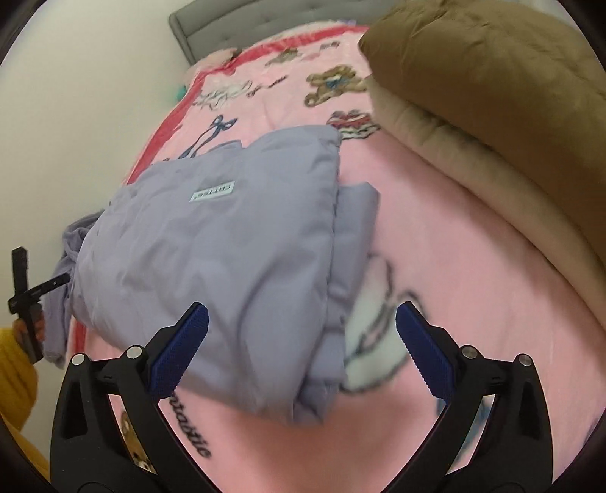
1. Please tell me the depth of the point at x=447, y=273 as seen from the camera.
roughly 19.6 cm
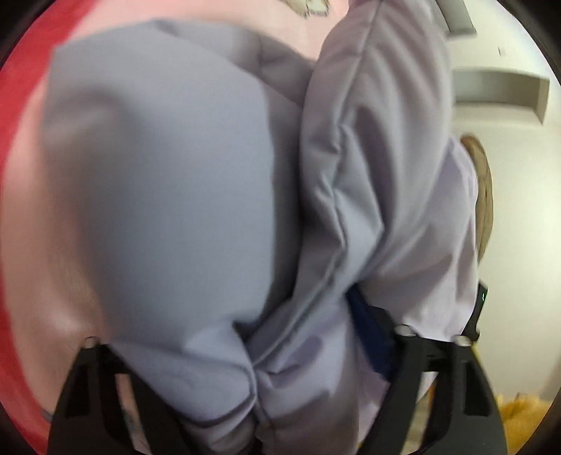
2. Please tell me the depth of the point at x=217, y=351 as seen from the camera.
roughly 6.2 cm
